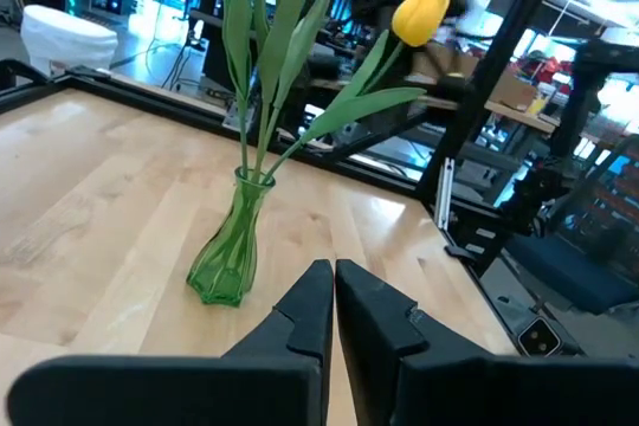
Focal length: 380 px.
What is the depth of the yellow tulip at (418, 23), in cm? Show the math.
Real span ≈ 3.7 cm
Endpoints: (392, 23), (439, 23)
Apparent span = 439 - 392 = 47 px
Depth = focal length × real span / apparent span = 380 × 3.7 / 47 = 29.9 cm
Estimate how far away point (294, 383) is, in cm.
3.4
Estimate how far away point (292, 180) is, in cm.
68.8
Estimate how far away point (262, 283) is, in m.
0.416
